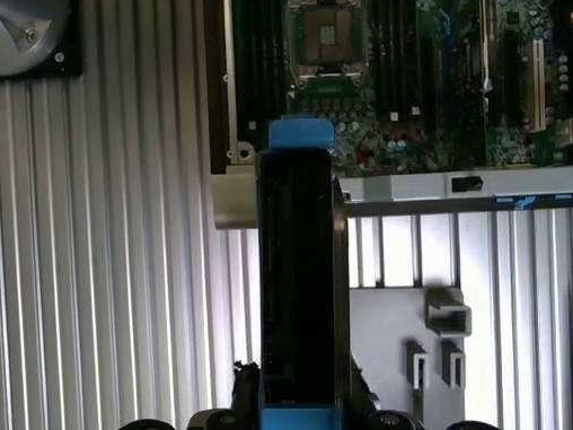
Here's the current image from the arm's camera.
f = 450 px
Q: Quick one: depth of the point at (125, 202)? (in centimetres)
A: around 45.3 centimetres
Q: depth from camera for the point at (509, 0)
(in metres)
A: around 0.445 metres
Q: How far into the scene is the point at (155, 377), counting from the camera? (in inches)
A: around 18.0 inches
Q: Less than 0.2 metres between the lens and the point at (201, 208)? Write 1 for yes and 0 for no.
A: 0
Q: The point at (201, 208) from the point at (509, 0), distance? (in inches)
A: around 14.5 inches
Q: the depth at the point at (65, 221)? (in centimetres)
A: around 45.0 centimetres
